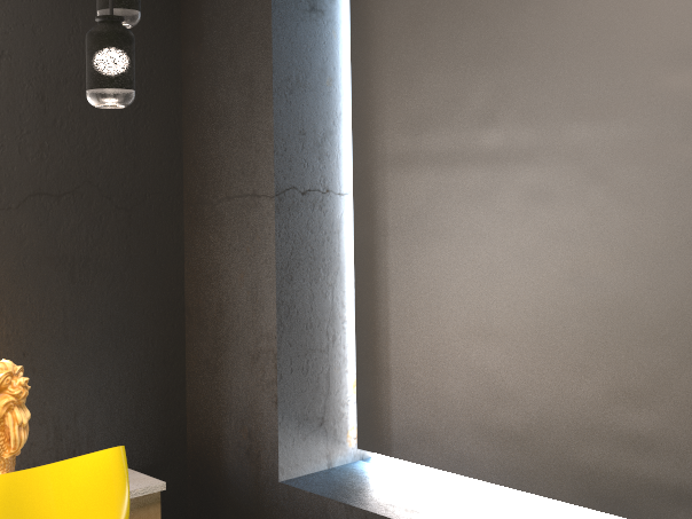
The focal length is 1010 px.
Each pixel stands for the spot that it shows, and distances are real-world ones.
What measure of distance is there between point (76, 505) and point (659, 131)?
229cm

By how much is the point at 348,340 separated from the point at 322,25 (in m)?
1.42

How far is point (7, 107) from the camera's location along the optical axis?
13.7ft

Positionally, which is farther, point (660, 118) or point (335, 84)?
point (335, 84)

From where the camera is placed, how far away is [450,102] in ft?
13.5

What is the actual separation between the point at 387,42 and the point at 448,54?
0.36 meters

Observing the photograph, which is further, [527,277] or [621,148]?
[527,277]

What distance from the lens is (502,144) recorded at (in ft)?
12.9

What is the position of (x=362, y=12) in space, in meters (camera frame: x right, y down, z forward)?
(0.07, -1.10, 4.45)

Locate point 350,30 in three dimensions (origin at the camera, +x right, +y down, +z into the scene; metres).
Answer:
(0.02, -1.05, 4.56)

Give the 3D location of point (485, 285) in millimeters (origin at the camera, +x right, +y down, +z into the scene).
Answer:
(550, 101, 4048)

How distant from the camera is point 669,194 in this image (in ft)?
11.3

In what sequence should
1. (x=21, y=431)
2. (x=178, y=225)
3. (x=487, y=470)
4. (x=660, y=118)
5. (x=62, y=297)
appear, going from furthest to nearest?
(x=178, y=225) → (x=62, y=297) → (x=487, y=470) → (x=21, y=431) → (x=660, y=118)

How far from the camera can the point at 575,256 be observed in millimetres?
3731

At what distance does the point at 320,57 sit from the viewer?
4.44 metres

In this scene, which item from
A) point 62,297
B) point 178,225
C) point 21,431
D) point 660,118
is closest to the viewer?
point 660,118

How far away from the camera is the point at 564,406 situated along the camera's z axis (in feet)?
12.5

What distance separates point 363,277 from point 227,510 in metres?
1.22

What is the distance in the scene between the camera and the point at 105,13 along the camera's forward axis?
2403 cm

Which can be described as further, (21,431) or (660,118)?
(21,431)

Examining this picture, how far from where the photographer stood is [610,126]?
3586 millimetres

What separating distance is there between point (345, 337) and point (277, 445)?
57 cm

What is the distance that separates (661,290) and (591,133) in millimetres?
606
